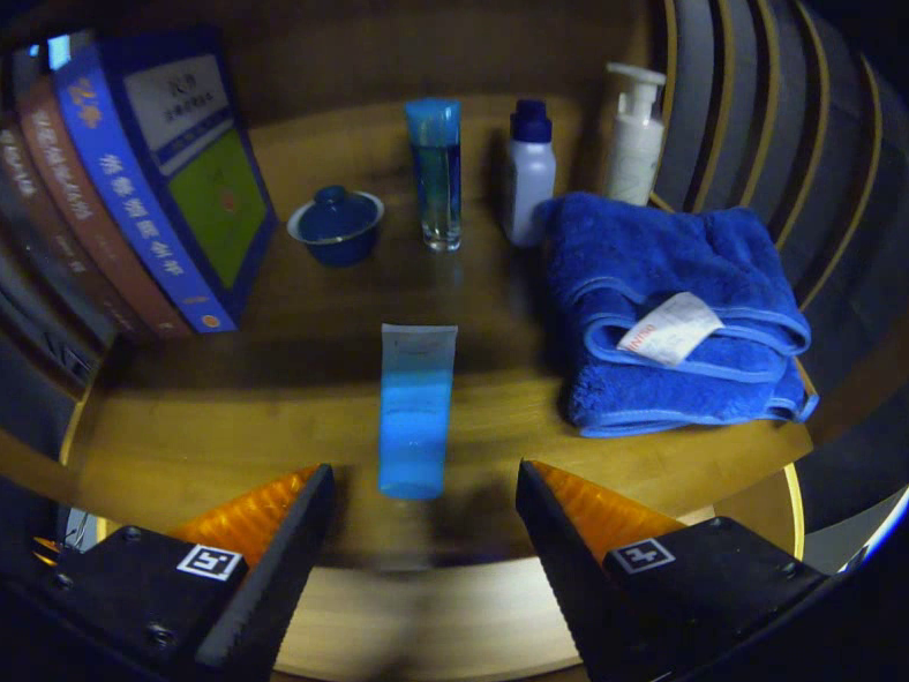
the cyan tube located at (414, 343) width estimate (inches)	1.4
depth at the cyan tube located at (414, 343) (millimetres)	239
